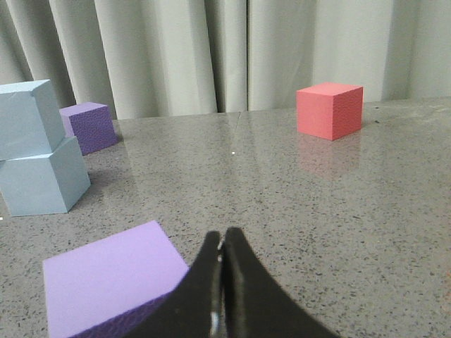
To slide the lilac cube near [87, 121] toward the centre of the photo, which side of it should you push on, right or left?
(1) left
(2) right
1
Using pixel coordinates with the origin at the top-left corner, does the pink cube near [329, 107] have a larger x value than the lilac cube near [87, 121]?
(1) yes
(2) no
1
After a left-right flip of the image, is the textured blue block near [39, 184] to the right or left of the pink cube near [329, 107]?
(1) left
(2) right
2
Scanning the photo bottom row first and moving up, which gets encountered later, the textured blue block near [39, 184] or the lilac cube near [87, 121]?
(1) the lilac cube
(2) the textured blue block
1
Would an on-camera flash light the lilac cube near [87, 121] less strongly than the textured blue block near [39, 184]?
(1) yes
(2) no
1
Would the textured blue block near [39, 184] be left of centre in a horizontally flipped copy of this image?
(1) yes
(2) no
2
